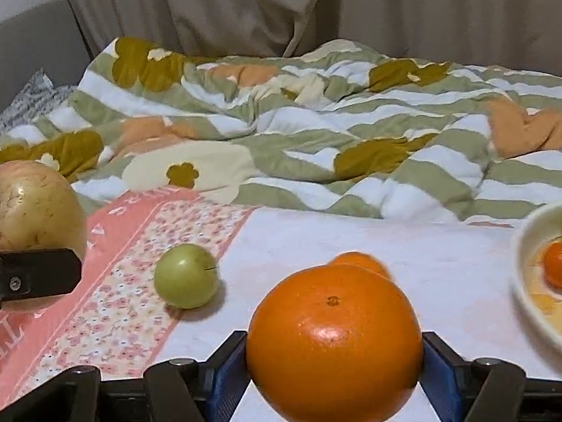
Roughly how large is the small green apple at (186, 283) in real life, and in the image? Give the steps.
Real span: about 5.3 cm
Edge pixels: (186, 243), (186, 309)
Apparent span = 309 - 243 = 66 px
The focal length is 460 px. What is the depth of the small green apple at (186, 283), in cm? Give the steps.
Distance = focal length * real span / apparent span = 460 * 5.3 / 66 = 36.9 cm
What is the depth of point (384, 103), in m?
1.045
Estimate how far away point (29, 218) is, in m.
0.152
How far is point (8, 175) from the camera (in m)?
0.157
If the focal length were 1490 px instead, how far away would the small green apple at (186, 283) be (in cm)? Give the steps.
Distance = focal length * real span / apparent span = 1490 * 5.3 / 66 = 119.7 cm
